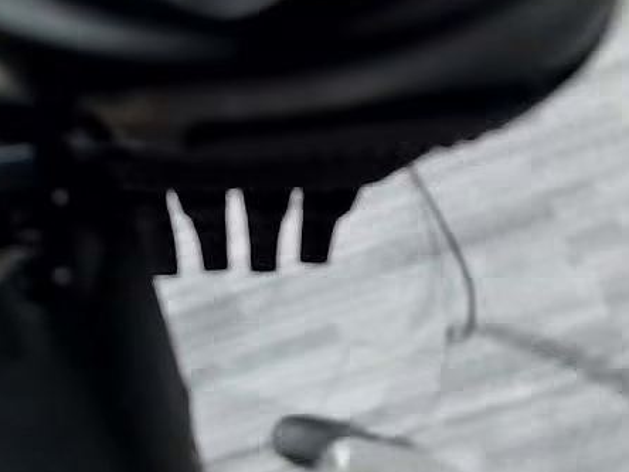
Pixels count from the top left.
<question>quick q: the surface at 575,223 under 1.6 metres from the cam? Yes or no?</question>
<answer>Yes</answer>
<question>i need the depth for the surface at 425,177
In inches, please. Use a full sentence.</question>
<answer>The depth of the surface at 425,177 is 28.3 inches.</answer>
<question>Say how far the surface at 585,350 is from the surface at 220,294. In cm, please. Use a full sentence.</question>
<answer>A string stretched from the surface at 585,350 to the surface at 220,294 would measure 53.4 centimetres.</answer>
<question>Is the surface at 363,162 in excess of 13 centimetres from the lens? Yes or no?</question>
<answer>No</answer>
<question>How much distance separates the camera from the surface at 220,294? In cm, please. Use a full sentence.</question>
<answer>The range from the camera to the surface at 220,294 is 67.1 centimetres.</answer>
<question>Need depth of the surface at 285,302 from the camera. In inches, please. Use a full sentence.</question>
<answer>In camera coordinates, the surface at 285,302 has a depth of 26.0 inches.</answer>
